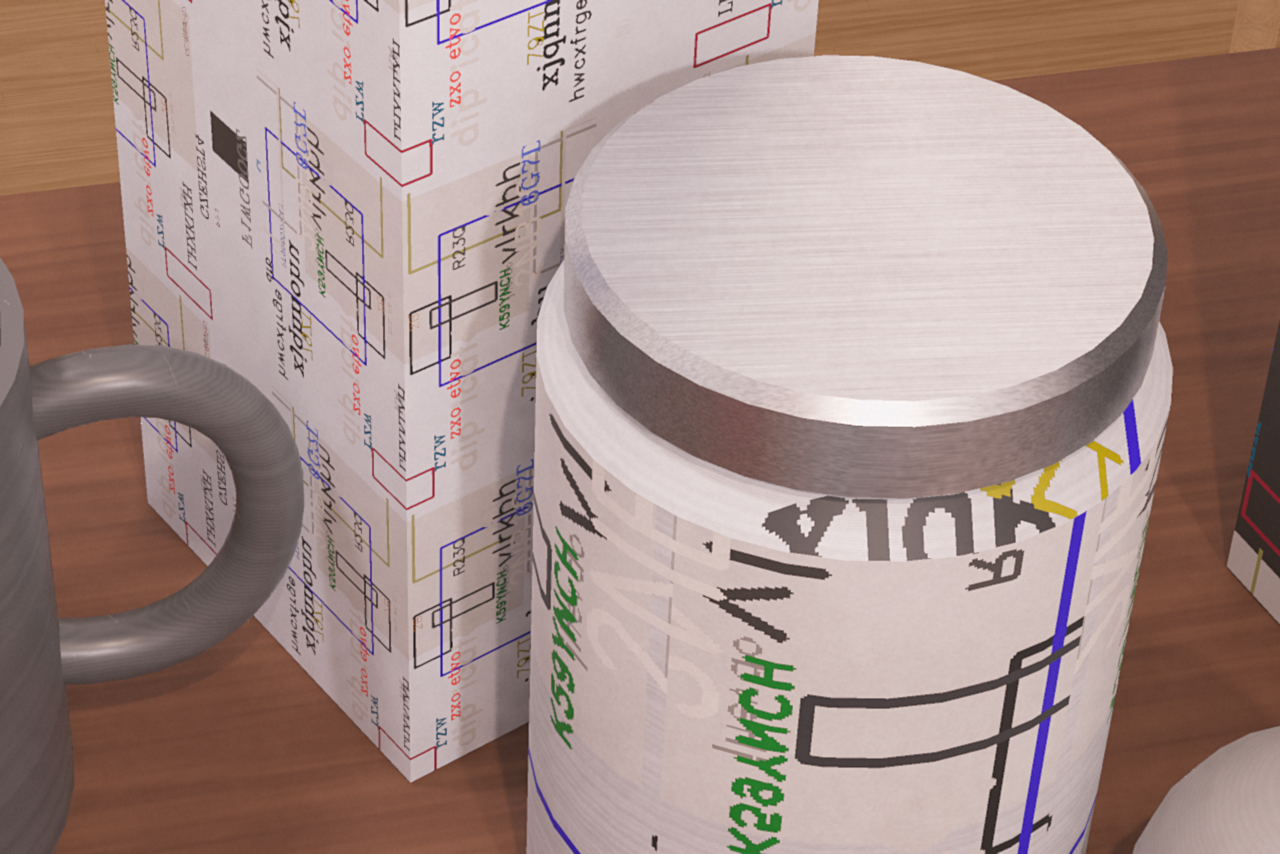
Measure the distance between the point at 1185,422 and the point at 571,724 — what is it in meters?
0.173

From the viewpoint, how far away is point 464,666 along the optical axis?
0.472 m

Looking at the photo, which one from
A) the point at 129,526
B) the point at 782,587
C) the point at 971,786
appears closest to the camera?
the point at 782,587

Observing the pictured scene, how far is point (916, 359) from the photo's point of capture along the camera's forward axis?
0.369 metres

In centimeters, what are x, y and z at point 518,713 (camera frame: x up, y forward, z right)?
(-4.4, 48.7, -1.8)

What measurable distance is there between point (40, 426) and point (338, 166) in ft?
0.184

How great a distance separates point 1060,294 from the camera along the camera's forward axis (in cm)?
37.9

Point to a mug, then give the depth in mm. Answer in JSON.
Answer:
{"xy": [137, 633], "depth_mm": 467}

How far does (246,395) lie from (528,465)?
41mm

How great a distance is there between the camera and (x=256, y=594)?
18.31 inches

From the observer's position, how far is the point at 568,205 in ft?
1.285

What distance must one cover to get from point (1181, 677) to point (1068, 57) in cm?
165.2

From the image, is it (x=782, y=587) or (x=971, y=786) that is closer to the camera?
(x=782, y=587)

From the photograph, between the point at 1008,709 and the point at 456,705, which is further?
the point at 456,705

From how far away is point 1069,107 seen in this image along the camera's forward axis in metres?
0.621

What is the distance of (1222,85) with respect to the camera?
2.064ft

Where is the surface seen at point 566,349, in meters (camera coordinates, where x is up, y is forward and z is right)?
(0.010, 0.395, -0.009)

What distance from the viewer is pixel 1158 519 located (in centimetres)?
53.2
